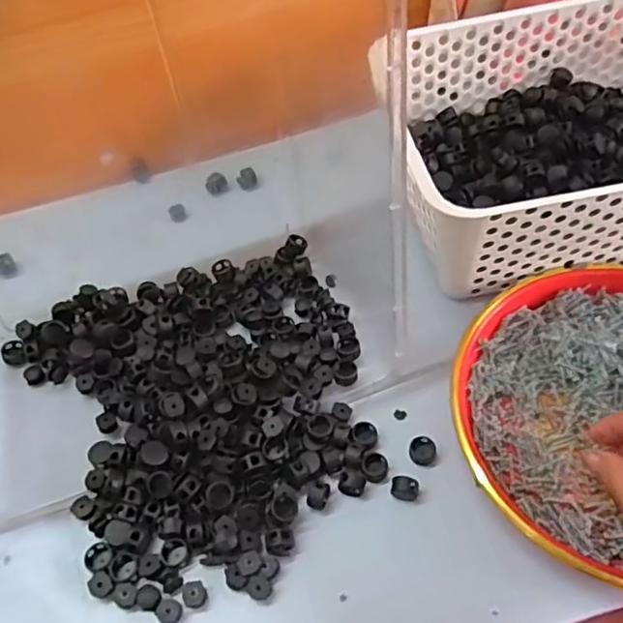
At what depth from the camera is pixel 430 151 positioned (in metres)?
0.53

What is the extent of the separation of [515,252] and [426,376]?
0.349 ft

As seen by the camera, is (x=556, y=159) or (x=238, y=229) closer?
(x=556, y=159)

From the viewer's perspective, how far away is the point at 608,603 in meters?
0.34

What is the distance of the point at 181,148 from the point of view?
59.0 cm

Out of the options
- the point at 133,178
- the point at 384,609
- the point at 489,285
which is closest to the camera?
the point at 384,609

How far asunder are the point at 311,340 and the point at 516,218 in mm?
161

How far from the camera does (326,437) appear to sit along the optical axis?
414 mm

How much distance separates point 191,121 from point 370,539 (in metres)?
0.40

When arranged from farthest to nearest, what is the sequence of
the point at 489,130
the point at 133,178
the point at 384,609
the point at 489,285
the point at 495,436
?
the point at 133,178 > the point at 489,130 > the point at 489,285 > the point at 495,436 > the point at 384,609

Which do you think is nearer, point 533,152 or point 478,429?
point 478,429

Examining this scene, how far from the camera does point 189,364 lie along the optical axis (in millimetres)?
449

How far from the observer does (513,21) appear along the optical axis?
0.51 m

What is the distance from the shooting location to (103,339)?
0.46 metres

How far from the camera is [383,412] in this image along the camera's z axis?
43.7 centimetres

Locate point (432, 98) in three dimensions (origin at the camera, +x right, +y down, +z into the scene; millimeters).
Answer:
(105, -185, 551)

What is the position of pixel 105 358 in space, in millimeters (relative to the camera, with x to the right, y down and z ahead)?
(-147, 34, 454)

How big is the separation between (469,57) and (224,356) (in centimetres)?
32.1

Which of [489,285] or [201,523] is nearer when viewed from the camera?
[201,523]

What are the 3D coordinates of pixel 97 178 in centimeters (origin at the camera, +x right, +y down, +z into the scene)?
(-19.8, -12.3, 58.8)

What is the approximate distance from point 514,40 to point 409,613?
44.3 cm

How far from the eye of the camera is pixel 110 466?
0.40 meters

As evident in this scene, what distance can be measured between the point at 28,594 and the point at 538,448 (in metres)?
0.33
